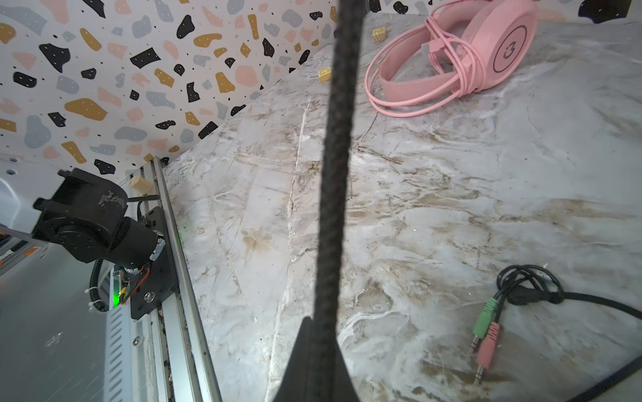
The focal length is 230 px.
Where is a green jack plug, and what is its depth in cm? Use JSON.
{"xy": [485, 319], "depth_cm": 19.3}
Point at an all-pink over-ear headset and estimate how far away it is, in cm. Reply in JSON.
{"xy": [493, 44], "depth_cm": 28.3}
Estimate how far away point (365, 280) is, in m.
0.248
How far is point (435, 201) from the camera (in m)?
0.273
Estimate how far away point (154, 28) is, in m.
0.484
